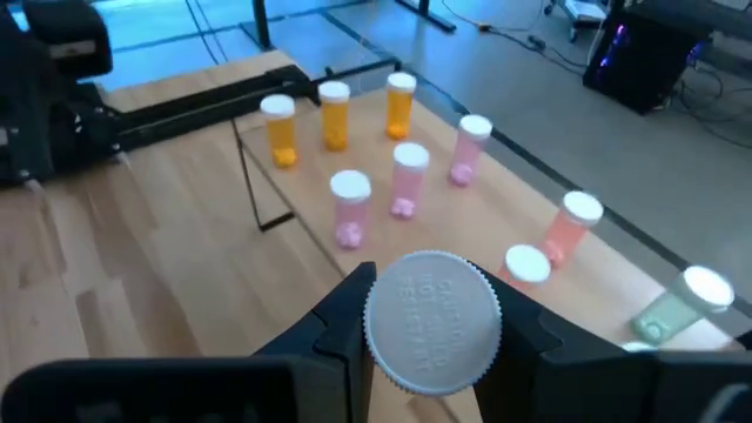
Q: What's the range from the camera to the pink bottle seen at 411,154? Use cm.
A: 27.9 cm from the camera.
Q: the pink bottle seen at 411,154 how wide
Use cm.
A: Close to 2.2 cm.
